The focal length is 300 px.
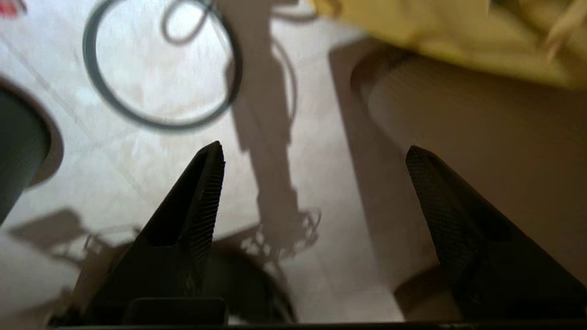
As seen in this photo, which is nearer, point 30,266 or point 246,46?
point 246,46

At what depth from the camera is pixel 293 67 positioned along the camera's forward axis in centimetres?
59.0

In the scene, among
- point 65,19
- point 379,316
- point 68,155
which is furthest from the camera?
point 379,316

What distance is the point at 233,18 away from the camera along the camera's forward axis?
20.32 inches

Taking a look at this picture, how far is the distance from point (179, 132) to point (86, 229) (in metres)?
0.355

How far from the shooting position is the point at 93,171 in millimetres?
631

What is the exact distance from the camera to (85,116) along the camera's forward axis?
0.566 m

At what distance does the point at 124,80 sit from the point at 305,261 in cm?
71.1

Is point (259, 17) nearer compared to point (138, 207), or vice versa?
point (259, 17)

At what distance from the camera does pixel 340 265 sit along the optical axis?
3.278 ft

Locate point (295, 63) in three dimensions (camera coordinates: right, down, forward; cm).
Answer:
(0.4, -20.5, 58.7)

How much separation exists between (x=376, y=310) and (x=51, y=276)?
1.144m

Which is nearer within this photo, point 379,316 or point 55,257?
point 55,257

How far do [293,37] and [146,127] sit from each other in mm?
345

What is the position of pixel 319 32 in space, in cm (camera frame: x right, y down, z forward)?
(5.0, -25.6, 56.3)

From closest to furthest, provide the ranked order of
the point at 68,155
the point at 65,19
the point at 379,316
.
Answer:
the point at 65,19 < the point at 68,155 < the point at 379,316

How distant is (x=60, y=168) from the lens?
61.0cm

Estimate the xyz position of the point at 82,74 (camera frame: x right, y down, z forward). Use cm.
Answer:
(-37.1, -16.3, 51.7)

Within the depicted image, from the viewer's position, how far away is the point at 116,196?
67.7 centimetres

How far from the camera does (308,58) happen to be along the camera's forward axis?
58.8 cm

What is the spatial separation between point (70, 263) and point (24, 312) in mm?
239

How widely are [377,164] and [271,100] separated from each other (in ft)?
1.099

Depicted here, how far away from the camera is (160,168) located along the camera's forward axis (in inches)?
26.09
